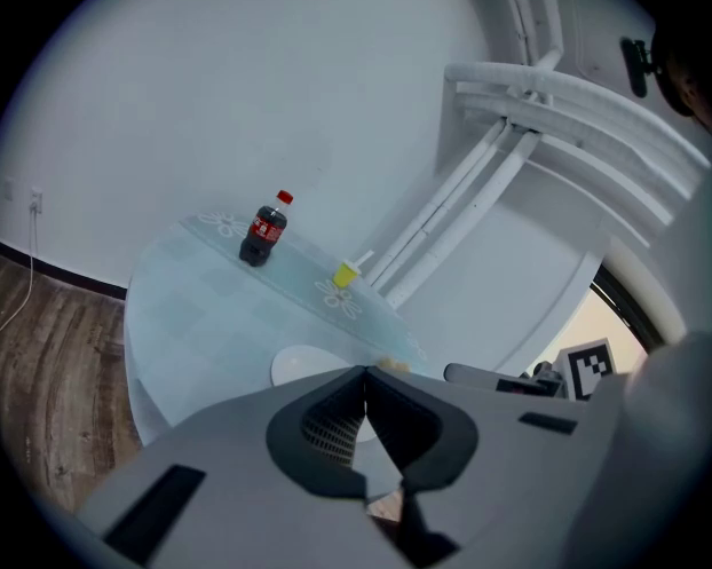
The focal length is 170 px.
the surface at (279, 173) observed depth - 0.63 m
the plate at (307, 364) observed depth - 0.22 m
measured depth of the surface at (340, 247) - 1.06 m
the surface at (339, 376) range from camera - 0.10 m
lens-to-surface at (377, 159) distance - 0.80 m
the surface at (374, 223) vs the surface at (464, 230) closest - the surface at (464, 230)
the surface at (430, 196) depth estimate - 1.01 m
